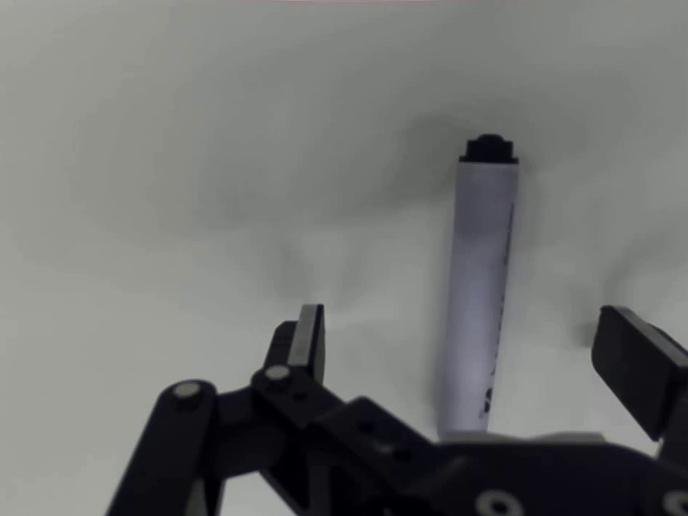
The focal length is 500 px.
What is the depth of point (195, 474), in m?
0.08
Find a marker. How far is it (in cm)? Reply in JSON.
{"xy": [479, 291], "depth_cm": 14.6}
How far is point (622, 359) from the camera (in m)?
0.14
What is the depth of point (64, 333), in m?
0.18
